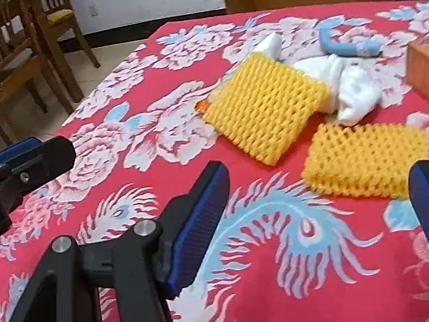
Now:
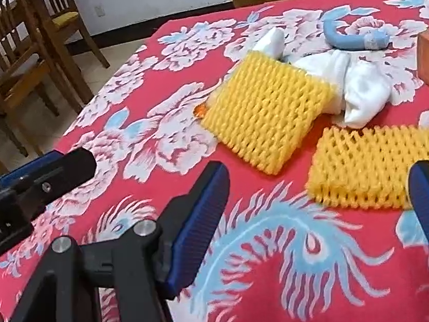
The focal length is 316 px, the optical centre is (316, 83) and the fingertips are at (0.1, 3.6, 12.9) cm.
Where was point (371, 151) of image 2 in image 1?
[362, 146]
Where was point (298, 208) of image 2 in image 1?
[293, 196]
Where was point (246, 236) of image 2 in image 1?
[245, 220]
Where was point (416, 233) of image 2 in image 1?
[404, 220]
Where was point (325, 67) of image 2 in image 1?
[322, 69]
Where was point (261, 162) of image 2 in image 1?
[260, 153]
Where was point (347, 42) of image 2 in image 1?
[340, 50]
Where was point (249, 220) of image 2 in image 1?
[248, 206]
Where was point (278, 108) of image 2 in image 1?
[277, 105]
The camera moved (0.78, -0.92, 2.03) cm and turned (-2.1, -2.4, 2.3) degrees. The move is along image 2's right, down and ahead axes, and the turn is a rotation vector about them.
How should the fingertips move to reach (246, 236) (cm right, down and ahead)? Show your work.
Same point in image 1: (245, 220)
Lens distortion: too large to triangulate
Estimated depth ≈ 17.5 cm
Right of the camera ≈ -4.3 cm
Down from the camera ≈ 9.4 cm
From the fingertips = (right, down, depth) - fingertips = (-4.3, 9.4, 17.5) - (0.1, 3.6, 12.9) = (-4.4, 5.8, 4.6) cm
Between the fingers? no
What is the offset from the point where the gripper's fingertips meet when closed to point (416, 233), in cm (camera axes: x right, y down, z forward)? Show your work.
Same point in image 1: (404, 220)
Lens distortion: too large to triangulate
Estimated depth ≈ 15.8 cm
Right of the camera ≈ 5.6 cm
Down from the camera ≈ 8.5 cm
From the fingertips = (right, down, depth) - fingertips = (5.6, 8.5, 15.8) - (0.1, 3.6, 12.9) = (5.5, 4.9, 2.9) cm
Between the fingers? no
